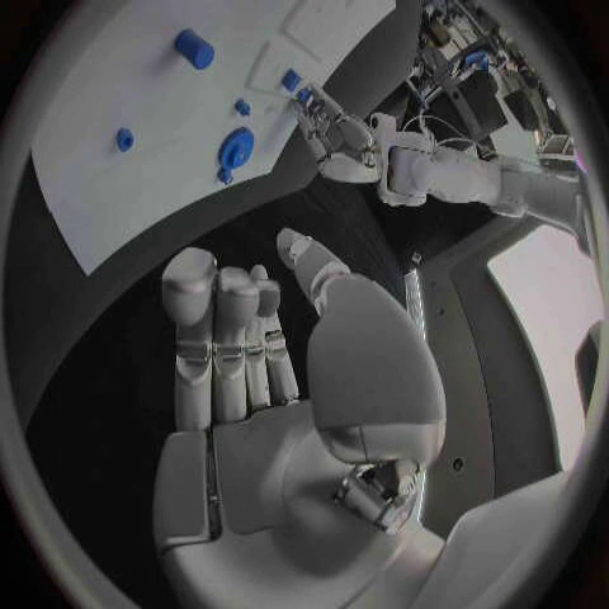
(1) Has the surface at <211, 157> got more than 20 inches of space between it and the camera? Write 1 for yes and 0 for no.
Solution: 0
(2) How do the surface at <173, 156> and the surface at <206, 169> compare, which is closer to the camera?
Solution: the surface at <173, 156>
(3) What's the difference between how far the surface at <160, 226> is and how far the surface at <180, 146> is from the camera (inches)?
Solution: 2.5 inches
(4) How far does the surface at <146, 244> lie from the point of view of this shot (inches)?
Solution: 7.6 inches
